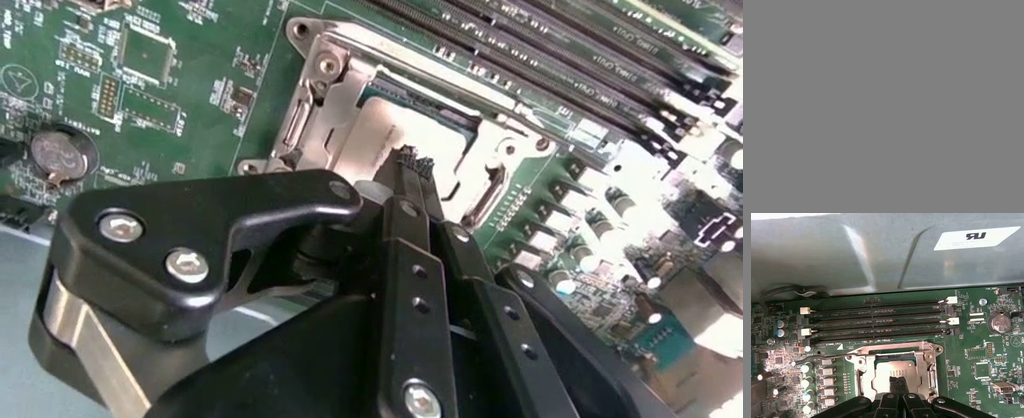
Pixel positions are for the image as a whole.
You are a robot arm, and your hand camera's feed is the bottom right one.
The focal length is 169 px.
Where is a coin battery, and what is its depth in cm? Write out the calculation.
Position in the image: (998, 323)
Edge pixels: (990, 323), (1011, 323)
Size in the image = 1011 − 990 = 21 px
Real size ≈ 2.1 cm
Distance from the camera = focal length × real size ÷ size in the image = 169 × 2.1 ÷ 21 = 16.9 cm
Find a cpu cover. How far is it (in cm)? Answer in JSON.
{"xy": [930, 360], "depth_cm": 17.1}
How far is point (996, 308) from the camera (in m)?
0.181
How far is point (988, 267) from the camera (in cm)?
11.9
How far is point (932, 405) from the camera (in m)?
0.101
